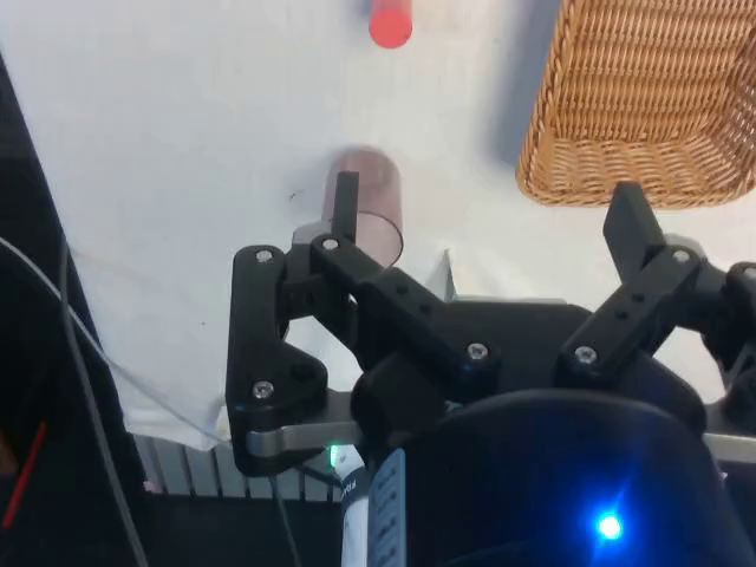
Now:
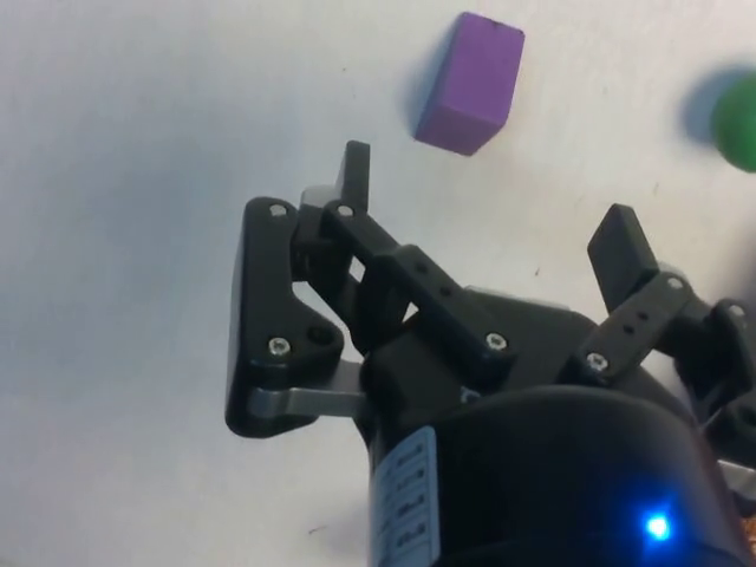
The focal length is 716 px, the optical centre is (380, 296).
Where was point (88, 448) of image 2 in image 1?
[114, 141]
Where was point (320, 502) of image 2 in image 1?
[289, 169]
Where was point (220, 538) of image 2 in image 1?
[229, 212]
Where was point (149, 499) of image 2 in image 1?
[169, 182]
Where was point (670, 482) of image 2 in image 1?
on the gripper
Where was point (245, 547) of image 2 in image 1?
[249, 218]
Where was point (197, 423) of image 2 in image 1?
[180, 107]
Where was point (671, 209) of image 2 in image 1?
out of view
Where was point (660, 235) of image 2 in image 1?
out of view
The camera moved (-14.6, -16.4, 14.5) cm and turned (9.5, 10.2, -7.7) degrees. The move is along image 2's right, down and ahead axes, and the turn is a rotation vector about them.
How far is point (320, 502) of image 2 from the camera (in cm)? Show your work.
In image 1: (289, 169)
Lens distortion: small
Without the rotation = (289, 169) rotated by (-9.5, -10.2, 7.7) degrees = (168, 267)
Parallax in y = 267 - 502 = -235 px
Pixels from centre = 267 - 296 = -29 px
Depth = (focal length * move down - pixels from centre * move ahead) / parallax = (716 * (-16.4) - (-29) * 14.5) / (-235) = (-11742.4 - (-420.5)) / (-235) = -11321.9 / (-235) = 48.2 cm
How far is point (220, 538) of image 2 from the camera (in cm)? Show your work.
In image 1: (229, 212)
Lens distortion: small
Without the rotation = (229, 212) rotated by (-9.5, -10.2, 7.7) degrees = (97, 301)
Parallax in y = 301 - 538 = -237 px
Pixels from centre = 301 - 296 = 5 px
Depth = (focal length * move down - pixels from centre * move ahead) / parallax = (716 * (-16.4) - 5 * 14.5) / (-237) = (-11742.4 - 72.5) / (-237) = -11814.9 / (-237) = 49.9 cm
